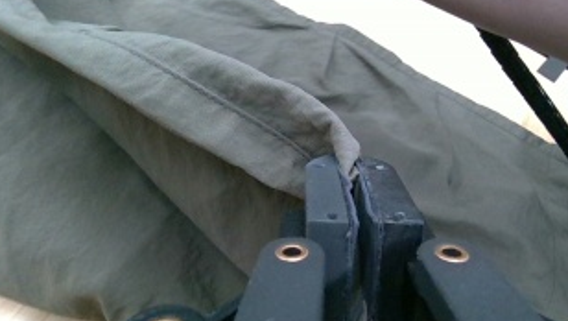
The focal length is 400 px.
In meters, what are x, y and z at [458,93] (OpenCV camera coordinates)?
(0.150, -0.058, 0.334)

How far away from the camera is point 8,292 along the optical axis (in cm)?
20.5

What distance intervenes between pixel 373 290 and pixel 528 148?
300 mm

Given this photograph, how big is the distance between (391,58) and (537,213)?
0.166 metres

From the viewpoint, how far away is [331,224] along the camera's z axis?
3.16 inches

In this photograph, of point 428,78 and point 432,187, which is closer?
point 432,187

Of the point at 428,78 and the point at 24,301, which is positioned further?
the point at 428,78

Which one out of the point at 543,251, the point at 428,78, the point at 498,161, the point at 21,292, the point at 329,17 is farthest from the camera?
the point at 329,17

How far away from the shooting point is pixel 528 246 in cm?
26.0

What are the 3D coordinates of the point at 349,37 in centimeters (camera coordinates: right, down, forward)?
(5.6, -10.4, 33.9)

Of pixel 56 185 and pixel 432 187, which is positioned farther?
pixel 432 187

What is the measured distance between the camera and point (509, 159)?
0.999 ft

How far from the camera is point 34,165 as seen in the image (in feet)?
0.745

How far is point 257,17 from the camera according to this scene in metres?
0.336

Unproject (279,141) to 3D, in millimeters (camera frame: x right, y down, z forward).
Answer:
(-1, -7, 142)

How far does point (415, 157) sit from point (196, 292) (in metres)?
0.173

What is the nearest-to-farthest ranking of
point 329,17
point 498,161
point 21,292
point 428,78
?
point 21,292, point 498,161, point 428,78, point 329,17

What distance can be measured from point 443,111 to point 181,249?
0.229 meters

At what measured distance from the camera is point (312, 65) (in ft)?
1.031

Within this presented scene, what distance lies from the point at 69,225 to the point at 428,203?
8.47 inches

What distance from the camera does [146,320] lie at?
0.201 ft

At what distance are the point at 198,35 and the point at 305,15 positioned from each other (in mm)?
108

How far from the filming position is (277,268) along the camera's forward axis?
2.71 inches
